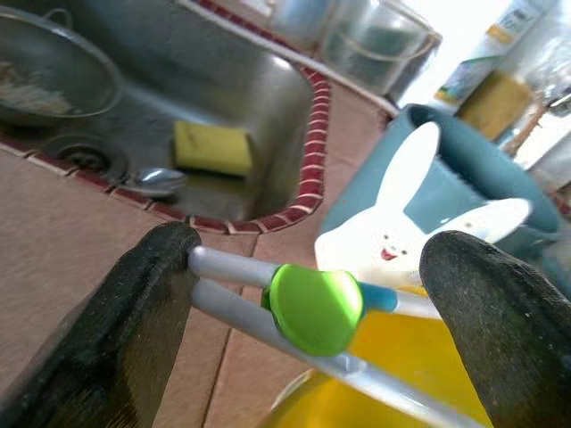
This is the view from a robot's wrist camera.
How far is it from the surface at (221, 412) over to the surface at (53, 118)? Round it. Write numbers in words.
Thirty-eight centimetres.

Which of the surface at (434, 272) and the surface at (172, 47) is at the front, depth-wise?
The surface at (434, 272).

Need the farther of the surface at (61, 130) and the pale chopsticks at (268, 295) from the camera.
The surface at (61, 130).

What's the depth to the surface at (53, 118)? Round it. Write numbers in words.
Thirty-eight centimetres.

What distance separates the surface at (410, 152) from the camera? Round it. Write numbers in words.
Fourteen centimetres.

